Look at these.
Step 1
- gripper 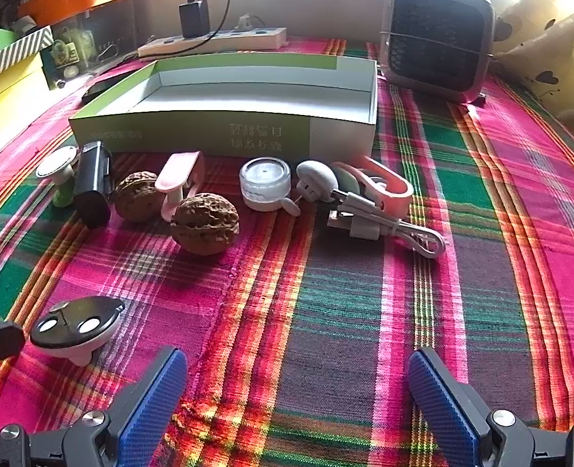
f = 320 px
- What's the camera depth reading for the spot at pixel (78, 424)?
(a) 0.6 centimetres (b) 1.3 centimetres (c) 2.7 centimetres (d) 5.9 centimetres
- (d) 5.9 centimetres
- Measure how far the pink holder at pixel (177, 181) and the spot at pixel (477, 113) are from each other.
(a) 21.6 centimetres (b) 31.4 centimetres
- (b) 31.4 centimetres
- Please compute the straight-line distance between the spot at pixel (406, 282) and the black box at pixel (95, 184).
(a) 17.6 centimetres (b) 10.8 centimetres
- (a) 17.6 centimetres
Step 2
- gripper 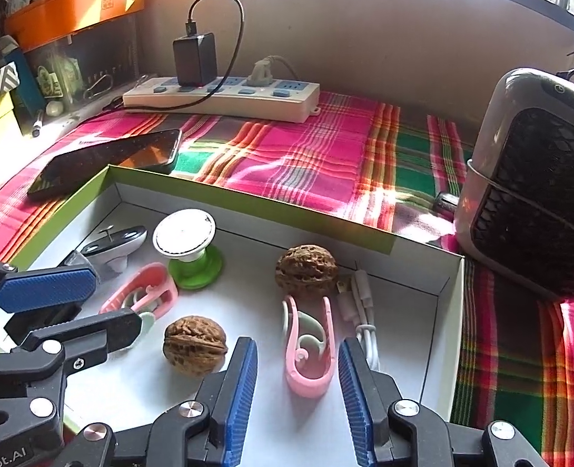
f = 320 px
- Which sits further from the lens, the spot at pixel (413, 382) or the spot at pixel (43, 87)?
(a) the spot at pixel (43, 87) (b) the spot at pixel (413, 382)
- (a) the spot at pixel (43, 87)
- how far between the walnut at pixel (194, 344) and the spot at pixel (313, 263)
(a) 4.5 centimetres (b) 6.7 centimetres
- (b) 6.7 centimetres
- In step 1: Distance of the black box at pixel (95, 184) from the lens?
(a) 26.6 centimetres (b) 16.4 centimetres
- (b) 16.4 centimetres
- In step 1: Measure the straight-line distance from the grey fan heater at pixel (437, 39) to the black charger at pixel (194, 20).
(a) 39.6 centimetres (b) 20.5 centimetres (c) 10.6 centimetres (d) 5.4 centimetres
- (a) 39.6 centimetres
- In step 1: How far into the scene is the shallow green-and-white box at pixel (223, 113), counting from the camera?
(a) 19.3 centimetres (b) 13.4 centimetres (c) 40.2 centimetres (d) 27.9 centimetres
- (a) 19.3 centimetres
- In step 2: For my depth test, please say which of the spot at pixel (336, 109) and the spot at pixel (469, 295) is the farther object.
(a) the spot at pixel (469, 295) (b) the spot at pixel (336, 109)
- (b) the spot at pixel (336, 109)
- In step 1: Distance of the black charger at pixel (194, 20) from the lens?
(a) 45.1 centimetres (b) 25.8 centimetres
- (a) 45.1 centimetres
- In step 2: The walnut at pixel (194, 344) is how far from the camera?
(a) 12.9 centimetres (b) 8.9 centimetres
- (a) 12.9 centimetres
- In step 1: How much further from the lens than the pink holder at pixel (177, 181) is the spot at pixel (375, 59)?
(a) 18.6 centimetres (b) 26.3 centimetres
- (b) 26.3 centimetres
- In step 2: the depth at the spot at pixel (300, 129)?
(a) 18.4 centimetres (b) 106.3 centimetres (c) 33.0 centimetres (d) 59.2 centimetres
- (c) 33.0 centimetres
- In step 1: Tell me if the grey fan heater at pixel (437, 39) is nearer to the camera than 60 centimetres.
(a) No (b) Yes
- (b) Yes
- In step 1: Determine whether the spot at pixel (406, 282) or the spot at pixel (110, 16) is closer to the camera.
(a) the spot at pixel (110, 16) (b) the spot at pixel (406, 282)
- (b) the spot at pixel (406, 282)
